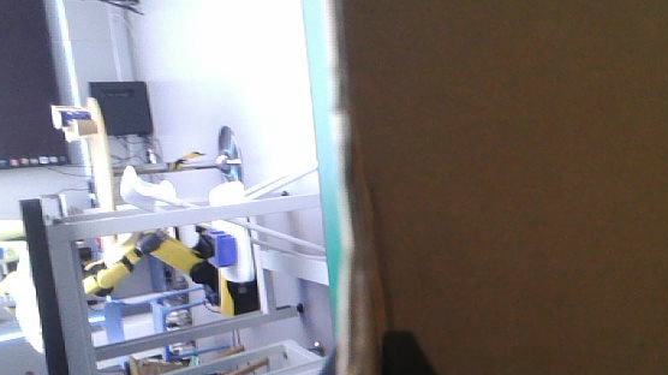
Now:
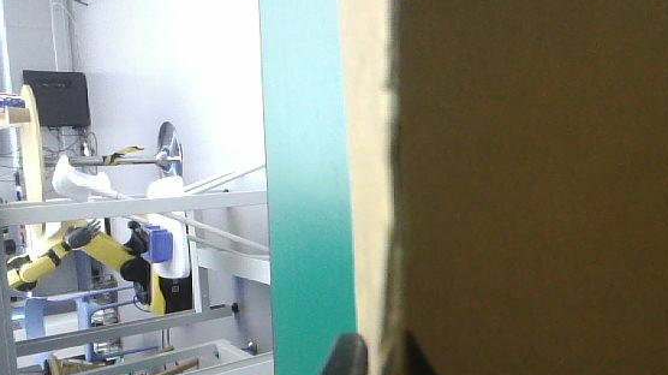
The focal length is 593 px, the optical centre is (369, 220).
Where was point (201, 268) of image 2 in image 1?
[265, 270]
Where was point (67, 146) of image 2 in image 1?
[134, 153]
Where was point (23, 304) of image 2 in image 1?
[102, 307]
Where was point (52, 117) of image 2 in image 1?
[118, 126]
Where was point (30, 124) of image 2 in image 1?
[98, 135]
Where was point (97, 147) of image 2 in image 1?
[162, 153]
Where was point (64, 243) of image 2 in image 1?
[136, 249]
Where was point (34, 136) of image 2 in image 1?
[102, 146]
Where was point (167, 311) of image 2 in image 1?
[236, 313]
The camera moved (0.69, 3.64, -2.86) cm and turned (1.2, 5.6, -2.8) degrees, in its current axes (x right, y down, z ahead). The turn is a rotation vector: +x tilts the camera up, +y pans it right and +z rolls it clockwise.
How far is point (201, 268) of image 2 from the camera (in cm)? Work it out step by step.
Match in image 1: (265, 270)
Lens distortion: small
Corrected for the turn = (265, 270) rotated by (-1.2, -5.6, 2.8) degrees = (201, 277)
Parallax in y = 277 - 268 = 9 px, too small to triangulate
Estimated depth ≈ 268.3 cm
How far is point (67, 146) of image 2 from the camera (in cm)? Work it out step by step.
Match in image 1: (134, 153)
Lens distortion: small
Corrected for the turn = (134, 153) rotated by (-1.2, -5.6, 2.8) degrees = (68, 149)
Parallax in y = 149 - 146 = 3 px, too small to triangulate
Estimated depth ≈ 432.0 cm
